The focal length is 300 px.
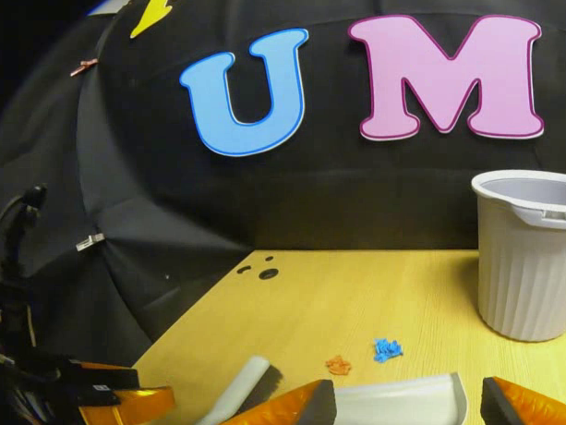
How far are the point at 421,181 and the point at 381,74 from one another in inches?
11.06

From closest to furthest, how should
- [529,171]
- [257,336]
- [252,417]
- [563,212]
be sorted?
[252,417] → [563,212] → [529,171] → [257,336]

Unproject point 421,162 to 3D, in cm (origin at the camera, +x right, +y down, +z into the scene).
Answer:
(28.1, -12.8, 56.6)

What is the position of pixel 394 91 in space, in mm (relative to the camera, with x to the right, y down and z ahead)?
(198, -286, 528)

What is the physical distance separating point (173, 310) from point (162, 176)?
469 millimetres

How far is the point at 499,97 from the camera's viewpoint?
41.8cm

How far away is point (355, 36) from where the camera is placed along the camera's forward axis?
50.9 centimetres

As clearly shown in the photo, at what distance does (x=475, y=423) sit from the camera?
204 millimetres

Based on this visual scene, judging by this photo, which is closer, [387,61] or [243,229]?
[387,61]

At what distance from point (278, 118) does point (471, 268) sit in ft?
1.945

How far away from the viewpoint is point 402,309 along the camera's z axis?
0.478 metres

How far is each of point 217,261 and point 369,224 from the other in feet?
1.681

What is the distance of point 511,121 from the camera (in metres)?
0.424

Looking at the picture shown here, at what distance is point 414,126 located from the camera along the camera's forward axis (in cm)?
54.0

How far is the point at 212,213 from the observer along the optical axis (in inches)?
36.13

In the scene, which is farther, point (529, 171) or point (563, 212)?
point (529, 171)

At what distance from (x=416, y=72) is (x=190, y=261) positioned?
0.833 m

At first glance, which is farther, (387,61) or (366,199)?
(366,199)

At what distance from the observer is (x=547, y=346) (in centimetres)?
25.7

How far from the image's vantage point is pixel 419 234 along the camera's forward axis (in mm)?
643

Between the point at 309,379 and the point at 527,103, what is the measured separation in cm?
68.3

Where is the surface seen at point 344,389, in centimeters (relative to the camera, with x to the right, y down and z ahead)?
(6.4, 27.5, 33.6)

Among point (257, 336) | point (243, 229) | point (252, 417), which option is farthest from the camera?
point (243, 229)
